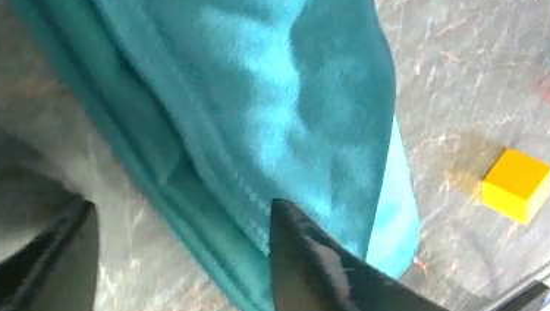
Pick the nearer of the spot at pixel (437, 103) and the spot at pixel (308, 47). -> The nearer to the camera, of the spot at pixel (437, 103) and the spot at pixel (308, 47), is the spot at pixel (308, 47).
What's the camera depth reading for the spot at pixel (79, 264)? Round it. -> Seen from the camera, the spot at pixel (79, 264) lies at a depth of 12 cm.
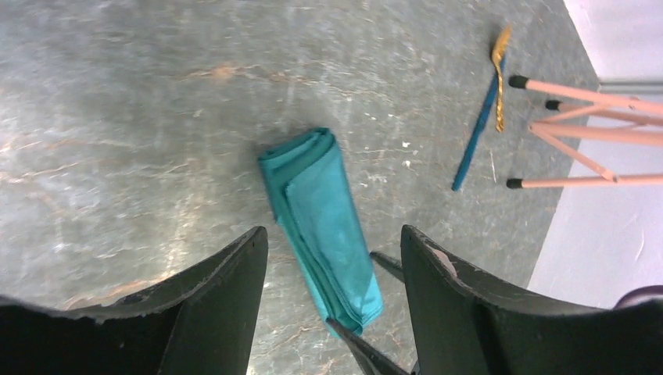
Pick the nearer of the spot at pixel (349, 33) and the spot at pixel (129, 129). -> The nearer to the camera, of the spot at pixel (349, 33) and the spot at pixel (129, 129), is the spot at pixel (129, 129).
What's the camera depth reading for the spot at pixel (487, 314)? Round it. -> Seen from the camera, the spot at pixel (487, 314) lies at a depth of 6 cm.
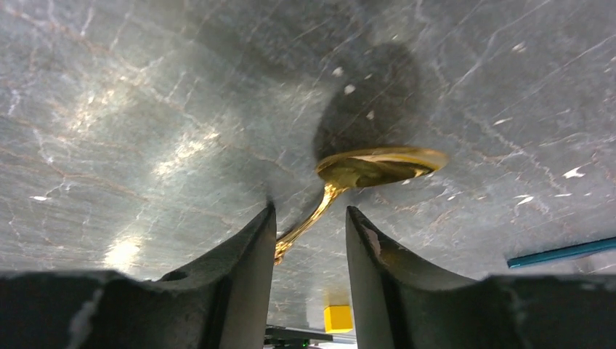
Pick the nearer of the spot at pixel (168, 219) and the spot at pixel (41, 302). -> The nearer to the camera, of the spot at pixel (168, 219) and the spot at pixel (41, 302), is the spot at pixel (41, 302).
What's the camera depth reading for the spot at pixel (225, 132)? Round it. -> Seen from the camera, the spot at pixel (225, 132) lies at a depth of 10 cm.
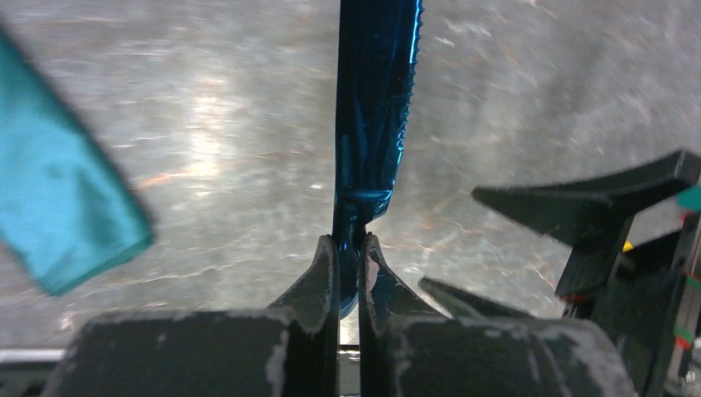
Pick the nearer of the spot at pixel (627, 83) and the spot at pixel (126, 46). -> The nearer to the camera, of the spot at pixel (627, 83) and the spot at pixel (126, 46), is the spot at pixel (126, 46).
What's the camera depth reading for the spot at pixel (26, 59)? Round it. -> Seen from the camera, the spot at pixel (26, 59) lies at a depth of 22 cm.
